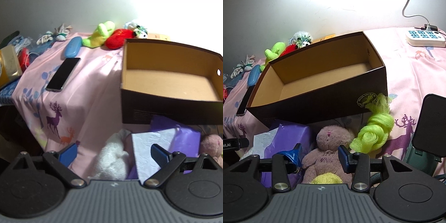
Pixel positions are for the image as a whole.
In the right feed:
Question: Tell me by how much point [383, 120] is farther from the camera than the small yellow toy at pixel [326, 179]. Roughly is fine.
Answer: By about 6 centimeters.

Question: How far into the scene is the box at pixel [320, 83], counting from the camera? Roughly is fine.
Answer: Looks like 42 centimeters.

Question: Find the depth of the pink bear at pixel [327, 150]. Roughly is fine.
Answer: About 23 centimeters.

Question: What is the depth value of point [419, 65]? Roughly is fine.
Answer: Close to 34 centimeters.

Question: camera to point [247, 29] distance pls
Roughly is fine.
Answer: I'd say 58 centimeters.

Question: Identify the one closer to the camera: point [338, 120] or point [236, 101].
Answer: The closer one is point [338, 120].

Question: What's the straight distance from the box at pixel [320, 83] over to the pink bear at pixel [327, 150]? Roughly is fine.
Answer: Straight line: 25 centimeters.

